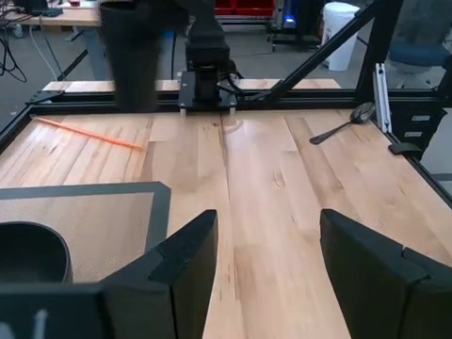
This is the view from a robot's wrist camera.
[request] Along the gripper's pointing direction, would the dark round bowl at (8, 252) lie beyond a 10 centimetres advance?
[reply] Yes
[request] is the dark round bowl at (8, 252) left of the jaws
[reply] Yes
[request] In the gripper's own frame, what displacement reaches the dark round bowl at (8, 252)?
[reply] 25.7 centimetres left, then 13.1 centimetres down, then 17.0 centimetres forward
